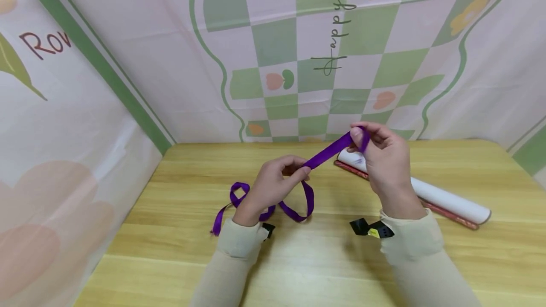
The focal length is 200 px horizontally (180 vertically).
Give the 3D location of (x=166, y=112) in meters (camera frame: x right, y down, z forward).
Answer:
(-0.289, -0.138, 0.608)

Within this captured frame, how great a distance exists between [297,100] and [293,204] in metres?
0.295

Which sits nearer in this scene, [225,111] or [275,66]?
[275,66]

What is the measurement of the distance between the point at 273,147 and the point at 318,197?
9.51 inches

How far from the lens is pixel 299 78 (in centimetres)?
47.2

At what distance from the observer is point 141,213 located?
548mm

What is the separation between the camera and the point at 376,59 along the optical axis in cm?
41.5

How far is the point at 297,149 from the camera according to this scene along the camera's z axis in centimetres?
65.2

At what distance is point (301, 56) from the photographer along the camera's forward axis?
16.99 inches

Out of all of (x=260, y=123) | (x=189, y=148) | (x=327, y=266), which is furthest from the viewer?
(x=189, y=148)

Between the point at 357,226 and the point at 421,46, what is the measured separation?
0.389 m

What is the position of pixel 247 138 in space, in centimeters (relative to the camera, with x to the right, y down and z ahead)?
(-5.1, -5.5, 69.3)

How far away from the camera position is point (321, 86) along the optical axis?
482mm

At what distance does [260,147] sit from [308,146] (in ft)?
0.518

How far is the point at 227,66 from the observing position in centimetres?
45.1

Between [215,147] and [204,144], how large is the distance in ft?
0.161

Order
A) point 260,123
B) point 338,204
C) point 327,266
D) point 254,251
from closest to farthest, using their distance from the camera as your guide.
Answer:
point 254,251 → point 327,266 → point 338,204 → point 260,123

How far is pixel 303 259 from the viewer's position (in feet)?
1.381

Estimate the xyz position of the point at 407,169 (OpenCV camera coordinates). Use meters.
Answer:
(0.209, 0.026, 0.295)

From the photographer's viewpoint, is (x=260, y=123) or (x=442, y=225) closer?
(x=442, y=225)

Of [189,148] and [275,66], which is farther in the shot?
[189,148]

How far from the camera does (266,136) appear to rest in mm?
662

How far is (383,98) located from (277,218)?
41.4cm
